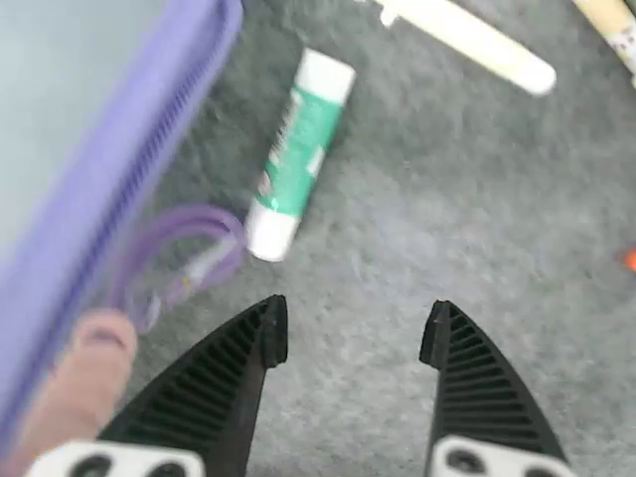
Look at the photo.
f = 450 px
| depth to pixel (x=178, y=401) | 8.5 cm |
| the green tube located at (x=298, y=154) depth value | 17.0 cm |
| Distance (pixel (x=543, y=147), the cream-coloured stick located at (x=616, y=25)) | 4.9 cm |
| lens-to-cream-coloured stick located at (x=616, y=25) distance | 16.2 cm |
